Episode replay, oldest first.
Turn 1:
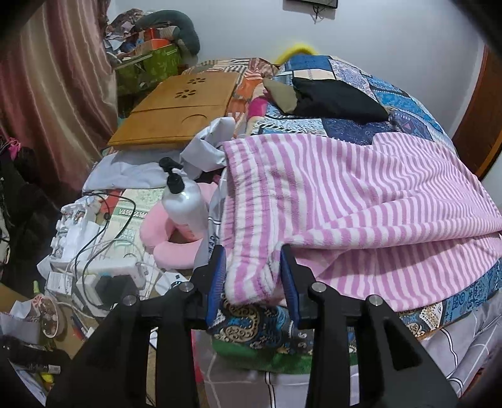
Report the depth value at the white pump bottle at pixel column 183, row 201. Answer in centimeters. The depth is 28.1 centimetres.
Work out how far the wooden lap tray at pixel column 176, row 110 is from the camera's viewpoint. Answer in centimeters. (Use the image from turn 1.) Its depth is about 48.7 centimetres.
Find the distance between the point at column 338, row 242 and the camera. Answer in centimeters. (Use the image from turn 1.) It's 12.2 centimetres away.
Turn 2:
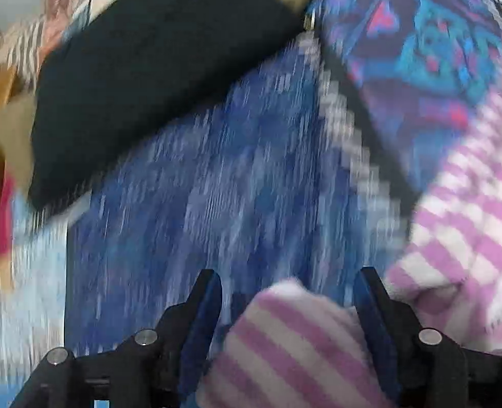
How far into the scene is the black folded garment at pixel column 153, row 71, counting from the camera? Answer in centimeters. Somewhere near 20.3 centimetres.
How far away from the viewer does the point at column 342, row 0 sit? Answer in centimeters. Maybe 18.0 centimetres.
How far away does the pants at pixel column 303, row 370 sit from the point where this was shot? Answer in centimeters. Somewhere near 10.0 centimetres.
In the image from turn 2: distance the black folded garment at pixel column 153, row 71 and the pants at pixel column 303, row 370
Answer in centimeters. Roughly 20.3 centimetres in a straight line.
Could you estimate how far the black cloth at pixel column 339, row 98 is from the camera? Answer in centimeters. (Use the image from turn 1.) The depth is 38.2 centimetres.
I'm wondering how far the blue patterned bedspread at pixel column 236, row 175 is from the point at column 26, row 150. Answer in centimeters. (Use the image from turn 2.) About 23.0 centimetres.
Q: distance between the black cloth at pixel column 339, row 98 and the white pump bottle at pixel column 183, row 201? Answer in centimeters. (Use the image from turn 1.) My estimate is 41.6 centimetres.
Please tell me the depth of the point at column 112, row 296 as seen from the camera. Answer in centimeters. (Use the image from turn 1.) 23.1 centimetres.
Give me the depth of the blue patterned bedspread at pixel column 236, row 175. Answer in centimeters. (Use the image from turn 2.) Estimated at 17.9 centimetres.
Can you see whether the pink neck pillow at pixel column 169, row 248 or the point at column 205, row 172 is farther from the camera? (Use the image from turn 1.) Looks like the point at column 205, row 172.
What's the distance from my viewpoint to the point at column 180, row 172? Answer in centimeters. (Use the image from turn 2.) Looks like 19.2 centimetres.
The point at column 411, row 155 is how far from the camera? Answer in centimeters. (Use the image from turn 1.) I'd estimate 23.6 centimetres.
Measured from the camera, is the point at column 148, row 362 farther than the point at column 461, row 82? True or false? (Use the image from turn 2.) False.
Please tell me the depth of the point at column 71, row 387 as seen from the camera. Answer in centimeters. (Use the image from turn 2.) The depth is 5.8 centimetres.
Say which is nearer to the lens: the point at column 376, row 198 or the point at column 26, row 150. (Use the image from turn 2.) the point at column 376, row 198
